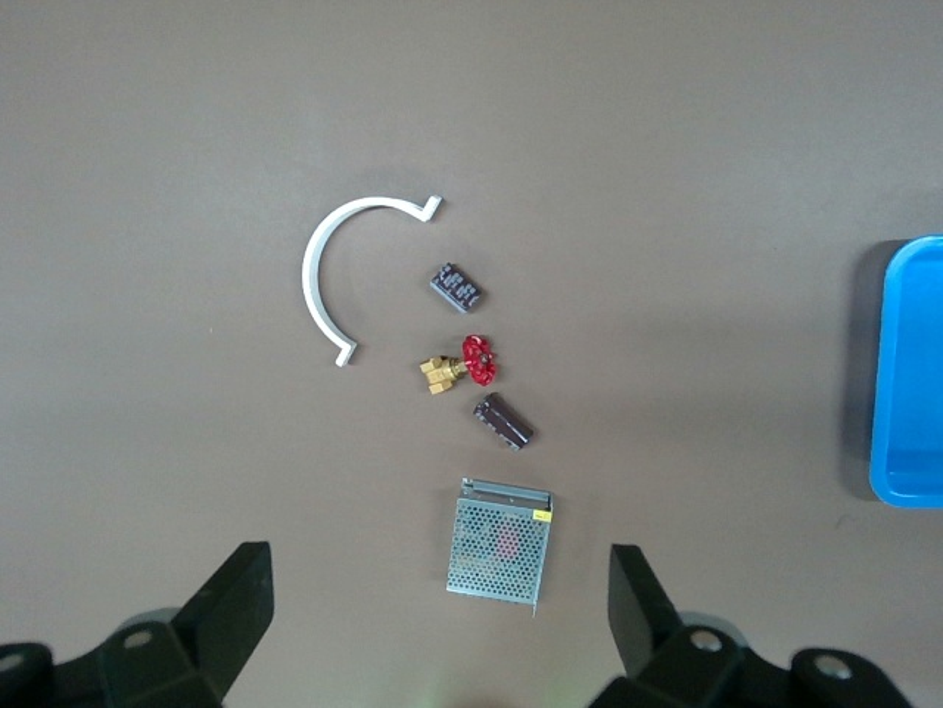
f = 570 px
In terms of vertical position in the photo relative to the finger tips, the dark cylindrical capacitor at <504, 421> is further up.
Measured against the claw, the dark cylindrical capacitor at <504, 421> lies right.
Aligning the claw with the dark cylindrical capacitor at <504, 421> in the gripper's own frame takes 0.039 meters right and 0.038 meters down.
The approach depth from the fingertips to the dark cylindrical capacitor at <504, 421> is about 0.424 meters.
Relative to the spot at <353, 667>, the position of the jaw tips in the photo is higher.
